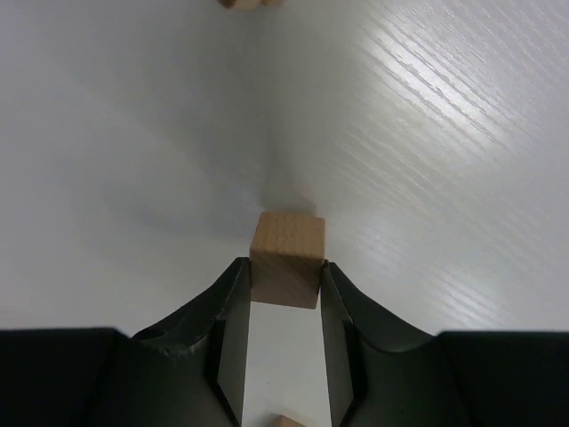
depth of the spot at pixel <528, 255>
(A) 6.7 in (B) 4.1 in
A
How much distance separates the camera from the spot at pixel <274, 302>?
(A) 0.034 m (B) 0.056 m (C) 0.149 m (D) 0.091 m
C
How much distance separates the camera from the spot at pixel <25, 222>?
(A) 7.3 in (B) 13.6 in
A
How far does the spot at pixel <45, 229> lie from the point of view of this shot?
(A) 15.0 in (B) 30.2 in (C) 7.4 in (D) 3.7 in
C
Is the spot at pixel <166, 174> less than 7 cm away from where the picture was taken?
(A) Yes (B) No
B
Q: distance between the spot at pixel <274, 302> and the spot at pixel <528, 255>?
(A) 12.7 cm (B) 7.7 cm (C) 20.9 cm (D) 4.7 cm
A
